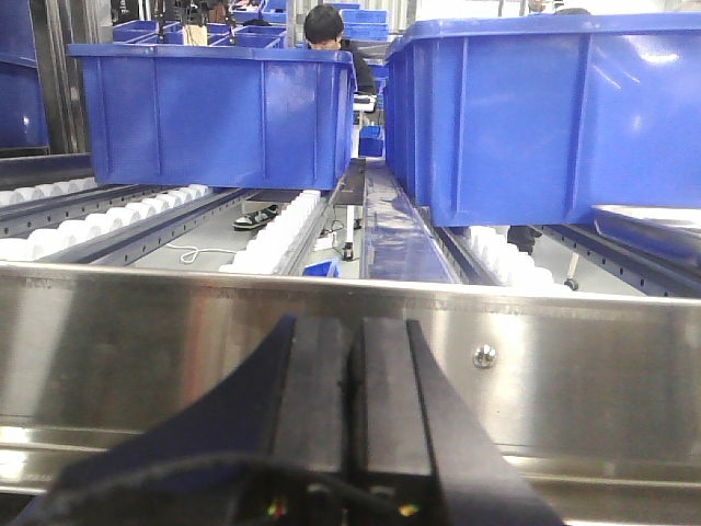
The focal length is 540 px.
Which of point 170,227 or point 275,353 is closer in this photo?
point 275,353

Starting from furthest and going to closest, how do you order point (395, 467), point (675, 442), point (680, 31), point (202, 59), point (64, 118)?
point (64, 118) → point (202, 59) → point (680, 31) → point (675, 442) → point (395, 467)

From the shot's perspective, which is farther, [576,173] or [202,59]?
[202,59]

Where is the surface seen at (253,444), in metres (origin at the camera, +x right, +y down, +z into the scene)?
(-0.010, 0.026, 0.069)

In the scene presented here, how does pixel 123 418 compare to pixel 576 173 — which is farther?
pixel 576 173

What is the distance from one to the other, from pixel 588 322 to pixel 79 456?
0.660 feet

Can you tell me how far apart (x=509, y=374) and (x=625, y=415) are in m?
0.046

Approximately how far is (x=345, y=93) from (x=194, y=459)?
74.0 centimetres

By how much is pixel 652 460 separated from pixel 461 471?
182mm

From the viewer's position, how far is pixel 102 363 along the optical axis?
0.209 metres

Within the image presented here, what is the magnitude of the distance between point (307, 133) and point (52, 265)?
1.693ft

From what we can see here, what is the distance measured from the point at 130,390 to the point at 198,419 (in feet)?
0.491

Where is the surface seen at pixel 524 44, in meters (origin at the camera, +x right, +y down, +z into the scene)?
(0.148, -0.153, 0.427)

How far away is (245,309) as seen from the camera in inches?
8.11

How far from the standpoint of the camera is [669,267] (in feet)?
1.221

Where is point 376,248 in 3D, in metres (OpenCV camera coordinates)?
(0.024, 0.005, 0.323)

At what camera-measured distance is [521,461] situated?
0.209m

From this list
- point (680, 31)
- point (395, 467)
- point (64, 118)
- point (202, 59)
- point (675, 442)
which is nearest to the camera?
point (395, 467)

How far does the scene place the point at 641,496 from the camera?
208mm

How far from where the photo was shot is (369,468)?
0.231 feet

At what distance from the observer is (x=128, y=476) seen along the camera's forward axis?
0.061 m

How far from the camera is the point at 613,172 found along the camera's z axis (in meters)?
0.455

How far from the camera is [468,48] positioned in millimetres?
435
